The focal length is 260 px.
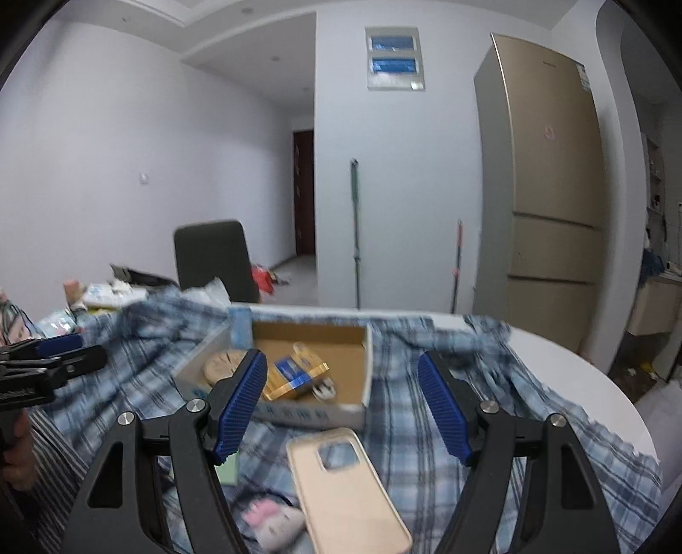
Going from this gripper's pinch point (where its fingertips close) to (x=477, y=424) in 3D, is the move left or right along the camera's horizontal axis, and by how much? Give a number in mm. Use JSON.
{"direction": "right", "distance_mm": 43}

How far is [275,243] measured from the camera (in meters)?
3.688

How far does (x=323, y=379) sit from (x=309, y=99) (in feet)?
12.508

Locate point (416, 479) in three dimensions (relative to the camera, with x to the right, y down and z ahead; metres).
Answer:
(0.071, 0.180, 0.184)

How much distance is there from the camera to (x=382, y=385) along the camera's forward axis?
32.6 centimetres

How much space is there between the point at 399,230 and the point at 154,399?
1345 millimetres

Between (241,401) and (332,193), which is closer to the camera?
(241,401)

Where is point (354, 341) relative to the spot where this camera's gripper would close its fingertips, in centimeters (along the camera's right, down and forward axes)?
(2.2, 5.3, 28.1)

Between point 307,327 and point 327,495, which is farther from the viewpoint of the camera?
point 307,327

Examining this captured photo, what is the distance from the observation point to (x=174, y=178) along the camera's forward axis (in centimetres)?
170.4

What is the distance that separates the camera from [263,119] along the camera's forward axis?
289.8 centimetres

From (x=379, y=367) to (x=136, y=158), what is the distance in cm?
202.4

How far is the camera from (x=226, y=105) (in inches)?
83.43

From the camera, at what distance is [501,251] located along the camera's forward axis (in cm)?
94.4

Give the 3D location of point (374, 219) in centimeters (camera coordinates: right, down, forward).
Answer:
(19.2, -35.9, 140.2)

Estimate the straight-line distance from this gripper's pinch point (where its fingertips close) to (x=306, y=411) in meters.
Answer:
0.149

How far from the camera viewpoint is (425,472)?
0.190 m

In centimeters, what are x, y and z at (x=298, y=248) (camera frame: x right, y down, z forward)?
(-70.7, -61.7, 438.4)

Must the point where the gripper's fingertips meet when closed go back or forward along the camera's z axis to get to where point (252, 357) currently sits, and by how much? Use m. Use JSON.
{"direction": "back", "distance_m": 0.026}

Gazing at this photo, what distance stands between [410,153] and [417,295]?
0.803m

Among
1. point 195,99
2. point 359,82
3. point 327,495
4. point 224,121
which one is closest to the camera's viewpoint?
point 327,495

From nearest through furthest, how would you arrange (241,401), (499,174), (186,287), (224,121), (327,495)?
(241,401) < (327,495) < (499,174) < (186,287) < (224,121)

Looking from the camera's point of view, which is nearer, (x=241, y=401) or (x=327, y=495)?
(x=241, y=401)

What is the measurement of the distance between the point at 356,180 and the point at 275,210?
2516 millimetres

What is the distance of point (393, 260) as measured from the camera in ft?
4.739

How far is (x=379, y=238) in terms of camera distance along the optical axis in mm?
1429

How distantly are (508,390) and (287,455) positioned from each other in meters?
0.253
